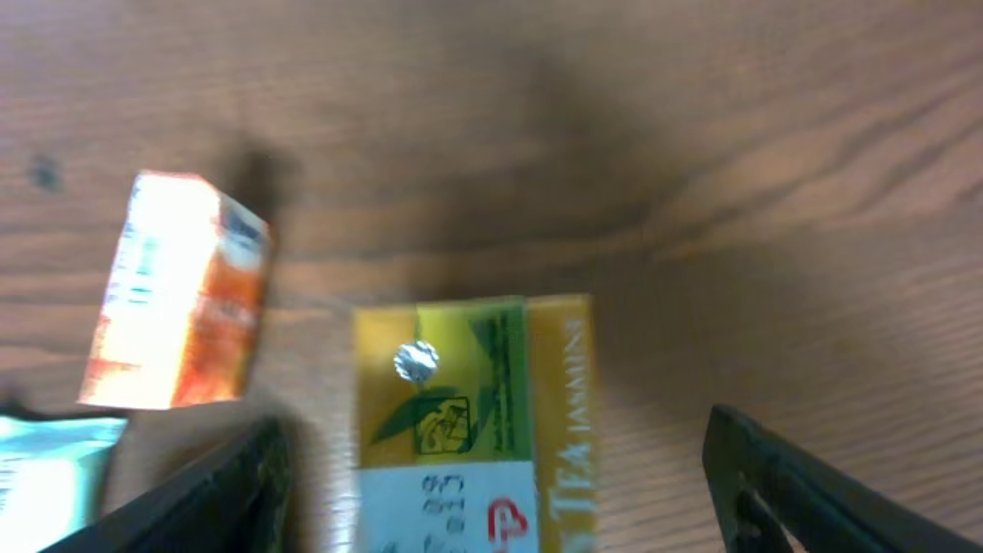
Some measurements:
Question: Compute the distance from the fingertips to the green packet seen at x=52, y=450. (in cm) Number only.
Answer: 17.9

